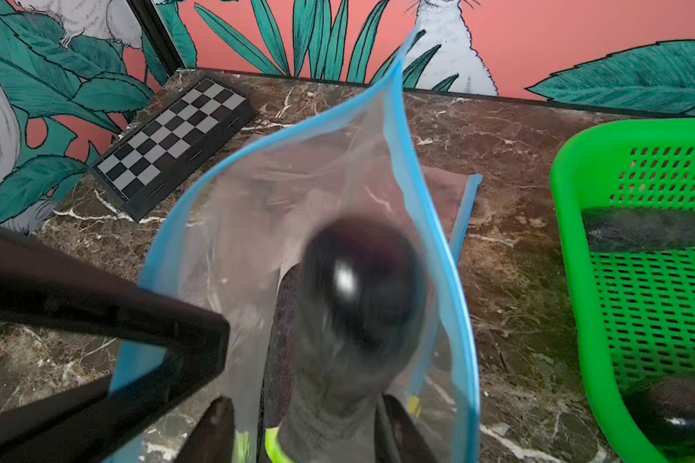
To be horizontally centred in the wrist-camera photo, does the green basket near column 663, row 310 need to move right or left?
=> left
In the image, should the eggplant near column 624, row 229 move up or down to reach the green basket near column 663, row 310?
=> down
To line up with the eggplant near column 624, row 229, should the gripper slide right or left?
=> right
